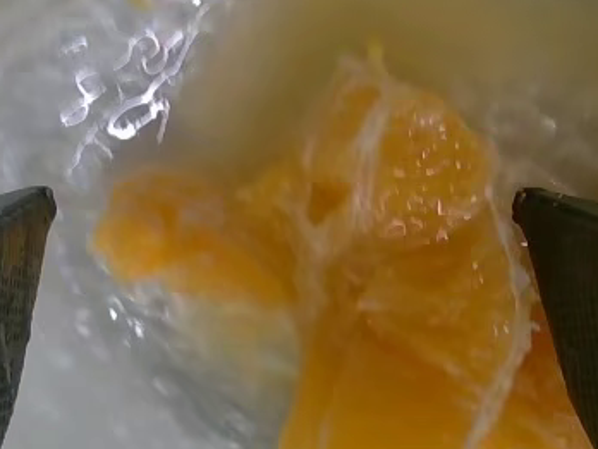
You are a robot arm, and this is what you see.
The estimated depth of the glossy segments @ (397, 308) from the camera is nine centimetres.
Taking depth into account, the spot at (442, 405) and the spot at (141, 239) are five centimetres apart.
Seen from the camera, the spot at (320, 81) lies at a depth of ten centimetres.
The spot at (36, 193) sits nine centimetres from the camera.
For the spot at (442, 405) versus the spot at (263, 408), closer to the camera is the spot at (442, 405).
